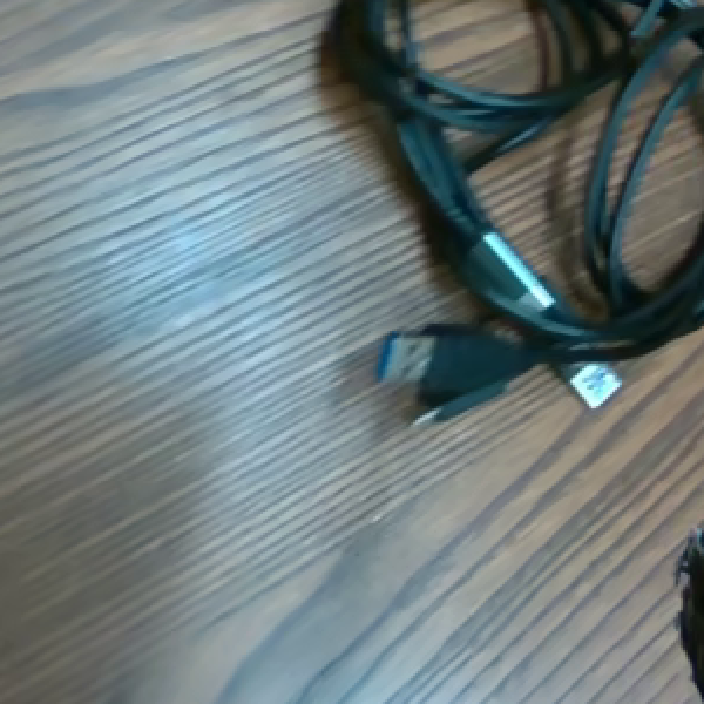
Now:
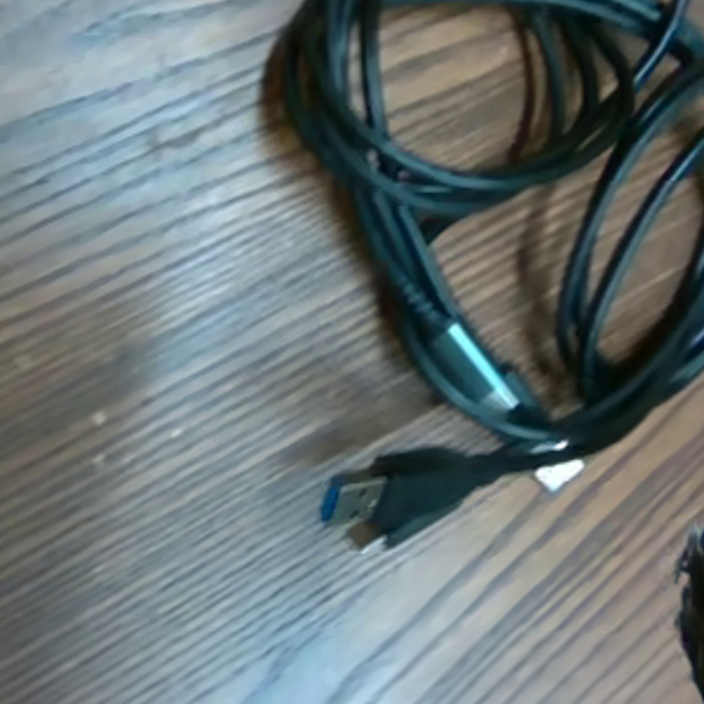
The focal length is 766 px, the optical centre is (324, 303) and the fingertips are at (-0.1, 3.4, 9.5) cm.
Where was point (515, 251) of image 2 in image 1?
[543, 192]
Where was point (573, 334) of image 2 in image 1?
[598, 249]
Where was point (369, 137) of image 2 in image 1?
[403, 65]
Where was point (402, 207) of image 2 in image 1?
[437, 130]
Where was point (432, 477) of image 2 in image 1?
[478, 343]
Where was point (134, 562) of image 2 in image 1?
[212, 452]
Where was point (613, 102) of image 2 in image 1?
[616, 58]
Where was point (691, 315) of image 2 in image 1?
out of view
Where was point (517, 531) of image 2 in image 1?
[564, 449]
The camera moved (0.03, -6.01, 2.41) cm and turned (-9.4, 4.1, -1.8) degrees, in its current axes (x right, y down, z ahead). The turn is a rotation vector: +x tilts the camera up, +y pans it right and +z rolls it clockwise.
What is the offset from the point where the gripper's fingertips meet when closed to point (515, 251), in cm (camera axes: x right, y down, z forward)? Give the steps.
Same point in image 1: (543, 192)
Lens distortion: small
Without the rotation = (543, 192) rotated by (9.4, -4.1, 1.8) degrees = (497, 69)
Disparity in y = 69 − 251 = -182 px
Pixels from centre = 69 − 303 = -234 px
Depth = (focal length × move down − pixels from centre × move ahead) / disparity = (766 × (-6.01) − (-234) × 2.41) / (-182) = (-4603.66 − (-563.94)) / (-182) = -4039.72 / (-182) = 22.2 cm
Right of the camera = (x − centre x) × depth / focal length = (515 − 324) × 22.2 / 766 = 5.5 cm
Down from the camera = (y − centre y) × depth / focal length = (251 − 303) × 22.2 / 766 = -1.5 cm
Offset = (right, down, depth) − fingertips = (5.5, -1.5, 22.2) − (-0.1, 3.4, 9.5) = (5.6, -4.9, 12.7) cm
Is that point where the fingertips would close? no
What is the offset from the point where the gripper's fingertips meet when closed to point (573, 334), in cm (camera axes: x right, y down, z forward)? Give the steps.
Same point in image 1: (598, 249)
Lens distortion: small
Without the rotation = (598, 249) rotated by (9.4, -4.1, 1.8) degrees = (547, 131)
Disparity in y = 131 − 334 = -203 px
Pixels from centre = 131 − 303 = -172 px
Depth = (focal length × move down − pixels from centre × move ahead) / disparity = (766 × (-6.01) − (-172) × 2.41) / (-203) = (-4603.66 − (-414.52)) / (-203) = -4189.14 / (-203) = 20.6 cm
Right of the camera = (x − centre x) × depth / focal length = (573 − 324) × 20.6 / 766 = 6.7 cm
Down from the camera = (y − centre y) × depth / focal length = (334 − 303) × 20.6 / 766 = 0.8 cm
Offset = (right, down, depth) − fingertips = (6.7, 0.8, 20.6) − (-0.1, 3.4, 9.5) = (6.8, -2.6, 11.1) cm
Is that point where the fingertips would close? no
